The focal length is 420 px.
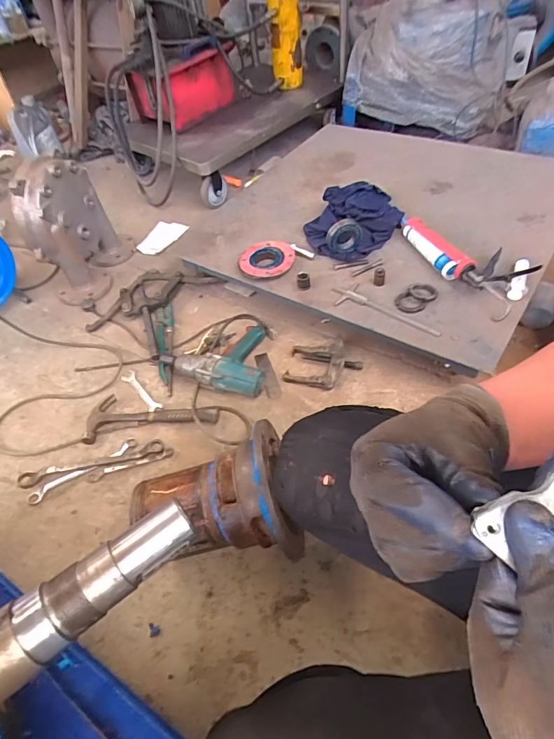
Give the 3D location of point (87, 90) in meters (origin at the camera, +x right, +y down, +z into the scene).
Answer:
(-0.882, -1.299, 1.975)

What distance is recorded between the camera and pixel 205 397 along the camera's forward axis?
1.049 metres

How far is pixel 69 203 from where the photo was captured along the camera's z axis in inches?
48.43

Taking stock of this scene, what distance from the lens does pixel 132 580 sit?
0.350 metres

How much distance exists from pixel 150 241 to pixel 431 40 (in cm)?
125.9

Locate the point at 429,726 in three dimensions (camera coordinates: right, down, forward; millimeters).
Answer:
(127, 297, 353)

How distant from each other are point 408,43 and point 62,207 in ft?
4.569

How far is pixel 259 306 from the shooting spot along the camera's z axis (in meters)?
1.213

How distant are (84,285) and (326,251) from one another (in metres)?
0.756

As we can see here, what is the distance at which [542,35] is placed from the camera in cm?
205.8

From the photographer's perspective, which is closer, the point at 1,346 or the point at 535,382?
the point at 535,382

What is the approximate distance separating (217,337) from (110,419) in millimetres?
331

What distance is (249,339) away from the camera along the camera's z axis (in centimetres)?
109.9

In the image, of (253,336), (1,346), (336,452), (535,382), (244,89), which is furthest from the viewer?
(244,89)

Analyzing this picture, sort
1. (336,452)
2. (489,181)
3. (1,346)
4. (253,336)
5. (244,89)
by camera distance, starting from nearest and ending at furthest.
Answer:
(336,452) → (253,336) → (1,346) → (489,181) → (244,89)

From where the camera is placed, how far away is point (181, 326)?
120.2cm

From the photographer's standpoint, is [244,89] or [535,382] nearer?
[535,382]

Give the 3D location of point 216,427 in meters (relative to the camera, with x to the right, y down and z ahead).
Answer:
(-0.141, 0.136, 0.987)

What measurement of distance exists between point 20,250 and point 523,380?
5.423 ft

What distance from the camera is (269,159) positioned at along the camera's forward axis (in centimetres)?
164.7

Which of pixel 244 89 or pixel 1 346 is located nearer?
pixel 1 346

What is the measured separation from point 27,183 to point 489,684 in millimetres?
1357

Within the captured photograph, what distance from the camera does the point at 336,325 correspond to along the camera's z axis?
113.2 centimetres
